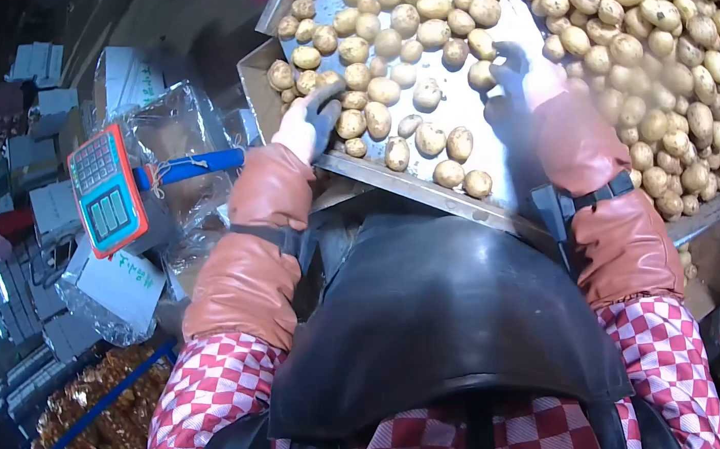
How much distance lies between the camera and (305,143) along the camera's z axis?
41.3 cm

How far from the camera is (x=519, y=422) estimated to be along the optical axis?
4.56 inches

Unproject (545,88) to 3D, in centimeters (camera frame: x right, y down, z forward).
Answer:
(20.9, -15.8, 28.9)

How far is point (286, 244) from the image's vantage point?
15.55 inches

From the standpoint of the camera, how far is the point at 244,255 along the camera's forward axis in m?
0.343

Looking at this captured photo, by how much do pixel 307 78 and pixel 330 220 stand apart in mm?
862

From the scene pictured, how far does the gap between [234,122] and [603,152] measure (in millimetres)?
1242

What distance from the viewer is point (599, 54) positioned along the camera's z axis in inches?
12.35

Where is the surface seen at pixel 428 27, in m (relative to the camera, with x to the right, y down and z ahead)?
(0.098, -0.310, 0.415)

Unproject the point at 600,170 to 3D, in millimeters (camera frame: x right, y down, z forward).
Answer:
(249, -56, 255)

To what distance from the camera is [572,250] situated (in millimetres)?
307

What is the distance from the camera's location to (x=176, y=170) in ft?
2.348

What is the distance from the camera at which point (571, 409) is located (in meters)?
0.108

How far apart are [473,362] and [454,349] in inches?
0.57

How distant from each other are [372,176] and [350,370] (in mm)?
361

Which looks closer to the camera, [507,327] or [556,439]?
[556,439]

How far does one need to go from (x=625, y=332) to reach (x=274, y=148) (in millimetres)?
440

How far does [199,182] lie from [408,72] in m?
0.947

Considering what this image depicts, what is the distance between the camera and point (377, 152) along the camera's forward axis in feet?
1.753
